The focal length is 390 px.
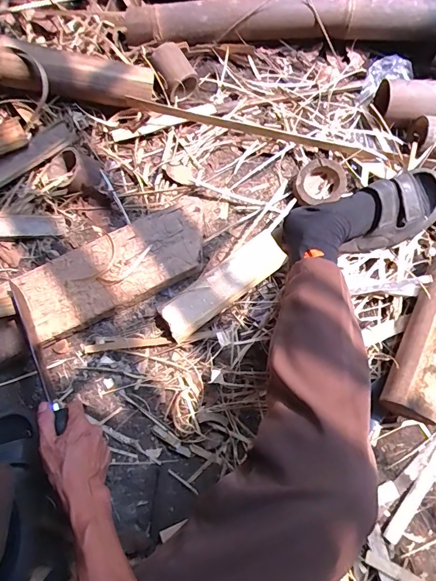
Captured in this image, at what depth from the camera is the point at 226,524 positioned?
38.3 cm

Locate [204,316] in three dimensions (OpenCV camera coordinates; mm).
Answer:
(-23, 44, 650)

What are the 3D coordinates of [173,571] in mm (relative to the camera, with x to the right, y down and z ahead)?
(-45, 285, 393)

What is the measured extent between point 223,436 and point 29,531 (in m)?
0.31

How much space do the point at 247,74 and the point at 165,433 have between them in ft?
2.29

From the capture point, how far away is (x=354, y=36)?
75.9 centimetres

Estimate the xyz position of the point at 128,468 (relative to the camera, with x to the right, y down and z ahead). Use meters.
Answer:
(-0.145, 0.290, 0.632)

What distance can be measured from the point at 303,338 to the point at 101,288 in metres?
0.34

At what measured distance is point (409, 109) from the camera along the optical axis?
0.70 meters

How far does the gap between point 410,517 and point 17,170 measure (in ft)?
2.94

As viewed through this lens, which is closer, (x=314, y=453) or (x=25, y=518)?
(x=314, y=453)

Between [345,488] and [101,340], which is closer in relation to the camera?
[345,488]

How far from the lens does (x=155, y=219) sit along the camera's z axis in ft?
2.20

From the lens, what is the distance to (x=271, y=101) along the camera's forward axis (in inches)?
29.98

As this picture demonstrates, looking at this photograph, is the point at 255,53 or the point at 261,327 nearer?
the point at 261,327

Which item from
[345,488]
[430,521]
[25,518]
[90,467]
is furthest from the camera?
[430,521]

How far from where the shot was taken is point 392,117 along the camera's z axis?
71.5cm

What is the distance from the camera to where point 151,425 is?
65.2cm

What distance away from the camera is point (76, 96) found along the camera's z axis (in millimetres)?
749

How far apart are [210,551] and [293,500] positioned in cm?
10.2

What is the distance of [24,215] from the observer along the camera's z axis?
2.336 feet

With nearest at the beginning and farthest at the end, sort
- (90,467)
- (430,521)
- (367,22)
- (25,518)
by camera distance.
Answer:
(90,467), (25,518), (430,521), (367,22)

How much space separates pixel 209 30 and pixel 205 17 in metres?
0.03
